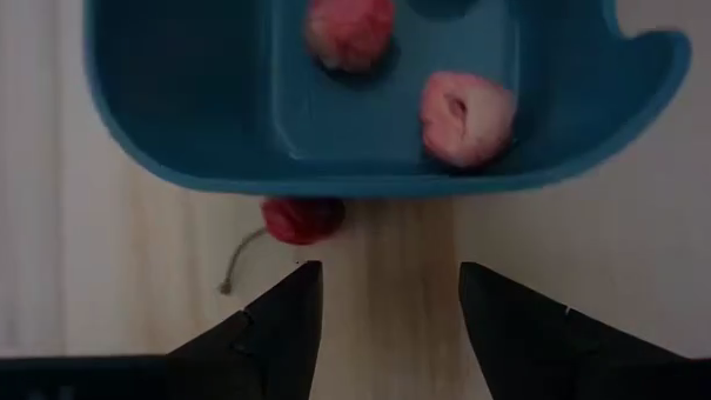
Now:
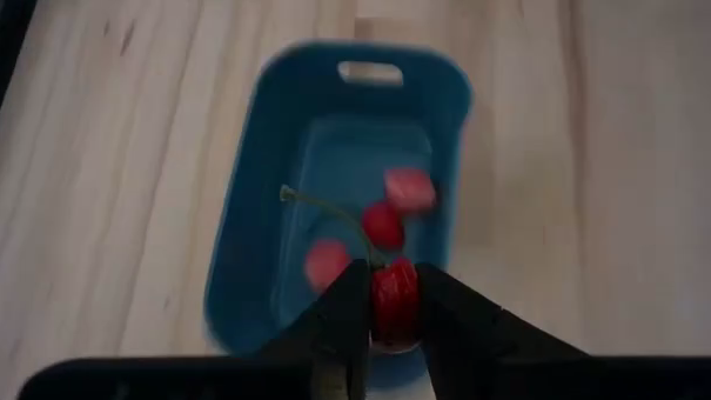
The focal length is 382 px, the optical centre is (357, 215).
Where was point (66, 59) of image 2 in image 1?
out of view
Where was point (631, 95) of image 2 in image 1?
out of view
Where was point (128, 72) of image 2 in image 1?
out of view
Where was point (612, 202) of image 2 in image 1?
out of view
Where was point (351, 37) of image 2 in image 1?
out of view
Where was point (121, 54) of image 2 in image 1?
out of view
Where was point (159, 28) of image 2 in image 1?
out of view
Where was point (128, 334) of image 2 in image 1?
[77, 184]
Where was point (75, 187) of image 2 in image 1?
out of view
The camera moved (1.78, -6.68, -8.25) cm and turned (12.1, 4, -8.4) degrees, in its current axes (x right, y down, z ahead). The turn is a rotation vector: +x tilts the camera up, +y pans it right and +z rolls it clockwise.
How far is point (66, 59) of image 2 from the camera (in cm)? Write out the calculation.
Same point in image 1: out of view, so can't triangulate
Depth ≈ 27.2 cm
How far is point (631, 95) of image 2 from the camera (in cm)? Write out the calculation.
Same point in image 1: out of view, so can't triangulate
Depth ≈ 22.7 cm
